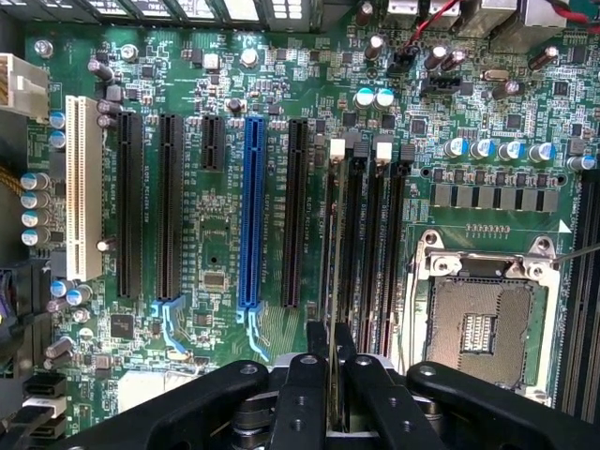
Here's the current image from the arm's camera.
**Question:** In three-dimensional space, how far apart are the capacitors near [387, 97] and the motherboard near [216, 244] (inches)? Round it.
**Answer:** The capacitors near [387, 97] and the motherboard near [216, 244] sit about 4 in from each other.

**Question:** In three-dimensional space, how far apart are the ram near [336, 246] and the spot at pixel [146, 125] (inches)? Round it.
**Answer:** The ram near [336, 246] and the spot at pixel [146, 125] sit about 4 in from each other.

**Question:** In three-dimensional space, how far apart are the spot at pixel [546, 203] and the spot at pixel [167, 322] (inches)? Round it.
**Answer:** The spot at pixel [546, 203] and the spot at pixel [167, 322] sit about 7 in from each other.

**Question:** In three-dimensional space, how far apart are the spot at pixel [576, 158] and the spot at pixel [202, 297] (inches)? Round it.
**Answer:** The spot at pixel [576, 158] and the spot at pixel [202, 297] sit about 8 in from each other.

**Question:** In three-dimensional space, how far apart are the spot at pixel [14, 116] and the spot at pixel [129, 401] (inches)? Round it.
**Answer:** The spot at pixel [14, 116] and the spot at pixel [129, 401] sit about 6 in from each other.

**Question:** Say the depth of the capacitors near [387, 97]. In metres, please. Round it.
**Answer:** Measured from the camera, the capacitors near [387, 97] is 0.17 m away.

